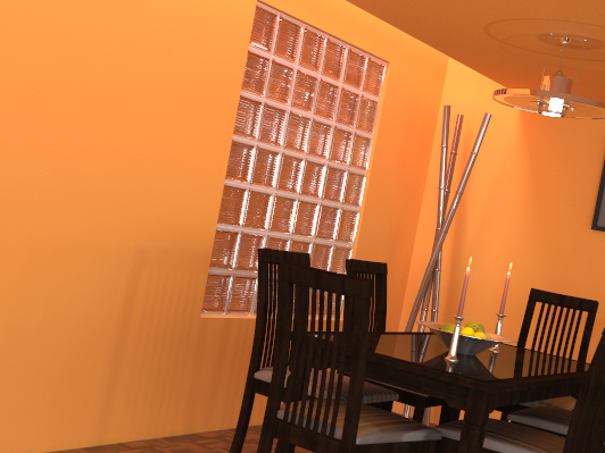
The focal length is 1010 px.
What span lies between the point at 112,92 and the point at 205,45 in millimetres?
493

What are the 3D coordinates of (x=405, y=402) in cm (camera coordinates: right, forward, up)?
(37, 361, -63)

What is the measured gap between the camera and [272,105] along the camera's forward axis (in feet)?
13.4

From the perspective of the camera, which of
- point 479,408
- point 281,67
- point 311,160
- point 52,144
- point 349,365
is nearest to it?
point 479,408

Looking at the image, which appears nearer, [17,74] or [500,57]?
[17,74]

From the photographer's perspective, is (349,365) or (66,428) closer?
(349,365)

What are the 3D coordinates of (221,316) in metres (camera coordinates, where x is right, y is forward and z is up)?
(-0.33, 4.04, -0.36)

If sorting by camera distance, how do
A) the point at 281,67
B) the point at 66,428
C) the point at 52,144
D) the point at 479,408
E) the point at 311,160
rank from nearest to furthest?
the point at 479,408
the point at 52,144
the point at 66,428
the point at 281,67
the point at 311,160

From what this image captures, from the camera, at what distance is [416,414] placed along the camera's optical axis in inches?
141

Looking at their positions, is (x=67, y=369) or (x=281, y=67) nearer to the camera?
(x=67, y=369)

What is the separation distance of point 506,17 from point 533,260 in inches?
70.0

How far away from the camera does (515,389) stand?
2.77 meters

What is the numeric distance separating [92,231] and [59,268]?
178 mm

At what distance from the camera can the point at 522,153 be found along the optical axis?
5.02m

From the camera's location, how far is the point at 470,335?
3207 mm

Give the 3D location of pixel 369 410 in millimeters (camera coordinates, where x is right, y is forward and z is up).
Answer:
(188, 2844, -522)

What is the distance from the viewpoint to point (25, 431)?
10.6ft

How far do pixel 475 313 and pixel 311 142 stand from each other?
4.45 ft

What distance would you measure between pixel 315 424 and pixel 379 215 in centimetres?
240

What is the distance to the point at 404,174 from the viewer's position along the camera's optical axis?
200 inches

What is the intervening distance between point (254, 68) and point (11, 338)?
1468 mm

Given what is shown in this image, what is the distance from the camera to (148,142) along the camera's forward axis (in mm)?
3509

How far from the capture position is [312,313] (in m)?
2.63
